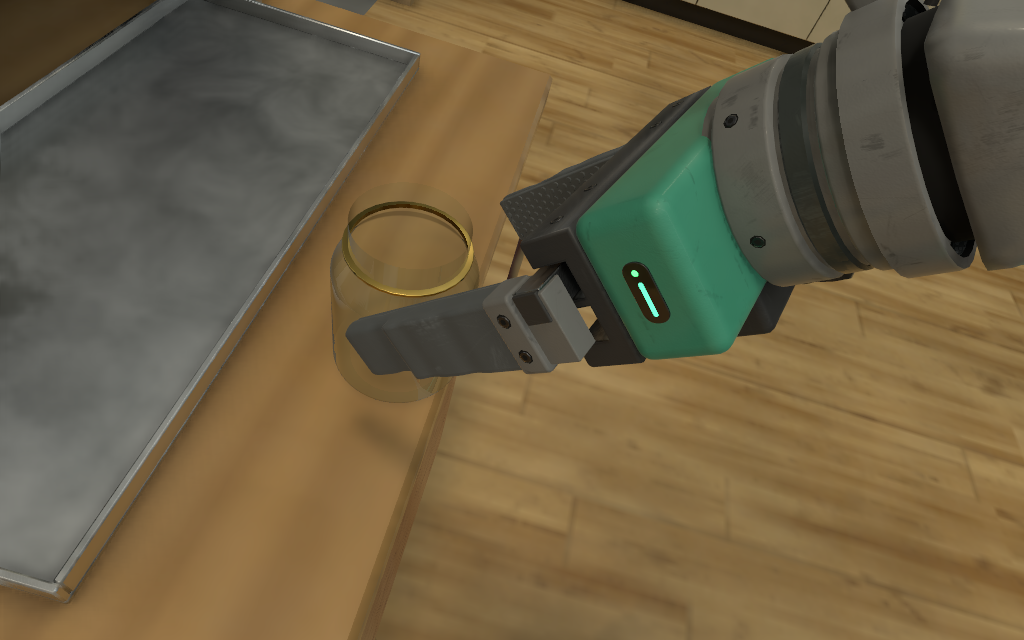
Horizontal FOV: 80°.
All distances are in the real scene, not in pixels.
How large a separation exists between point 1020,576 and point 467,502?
4.304 feet

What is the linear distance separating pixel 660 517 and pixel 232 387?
1.166 metres

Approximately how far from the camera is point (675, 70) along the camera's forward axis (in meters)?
2.622

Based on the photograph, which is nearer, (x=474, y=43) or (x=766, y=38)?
(x=474, y=43)

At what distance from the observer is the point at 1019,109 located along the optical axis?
11.3cm

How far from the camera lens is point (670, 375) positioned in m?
1.573

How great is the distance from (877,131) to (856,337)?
76.15 inches

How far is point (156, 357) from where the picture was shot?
1.086 ft

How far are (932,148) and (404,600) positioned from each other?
3.827 ft

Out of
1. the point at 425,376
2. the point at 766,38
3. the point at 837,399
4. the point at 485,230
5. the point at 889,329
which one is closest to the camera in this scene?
the point at 425,376

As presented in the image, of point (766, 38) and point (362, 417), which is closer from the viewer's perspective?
point (362, 417)

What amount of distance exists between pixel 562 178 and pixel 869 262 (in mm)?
162

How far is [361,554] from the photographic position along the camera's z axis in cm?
29.5

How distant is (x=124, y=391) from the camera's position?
31.6 cm

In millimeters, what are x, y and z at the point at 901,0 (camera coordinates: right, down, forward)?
(87, -72, 136)

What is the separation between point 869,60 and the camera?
0.131 metres

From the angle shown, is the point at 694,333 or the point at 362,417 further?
the point at 362,417

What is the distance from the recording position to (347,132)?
19.00 inches

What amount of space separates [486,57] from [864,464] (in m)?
1.439

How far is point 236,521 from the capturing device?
292 millimetres

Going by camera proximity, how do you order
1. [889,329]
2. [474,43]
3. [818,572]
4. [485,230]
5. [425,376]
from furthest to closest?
[474,43] → [889,329] → [818,572] → [485,230] → [425,376]

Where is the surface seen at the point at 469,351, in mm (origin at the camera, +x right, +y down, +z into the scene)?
(-14, 10, 199)

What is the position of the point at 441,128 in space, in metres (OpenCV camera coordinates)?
(-0.060, -0.164, 0.518)
